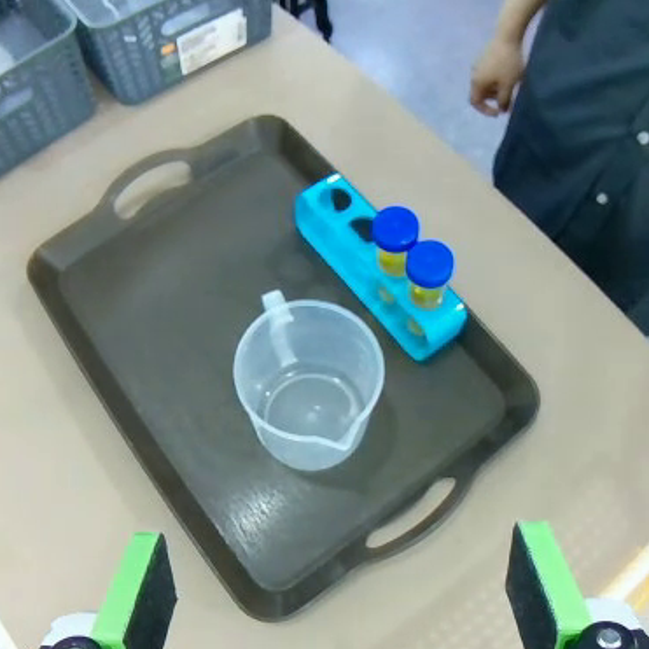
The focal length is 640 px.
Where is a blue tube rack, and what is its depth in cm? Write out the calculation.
Pixel: (333, 210)
Edges: (310, 187), (447, 341)
Span in the image = sqrt((447 - 310)^2 + (341 - 187)^2) = 206 px
Physical span ≈ 17.4 cm
Distance from the camera = focal length * physical span / span in the image = 640 * 17.4 / 206 = 54.1 cm
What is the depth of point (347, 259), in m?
0.520
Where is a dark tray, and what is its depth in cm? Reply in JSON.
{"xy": [149, 293], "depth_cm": 54.7}
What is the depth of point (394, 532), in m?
0.469
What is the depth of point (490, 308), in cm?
54.9
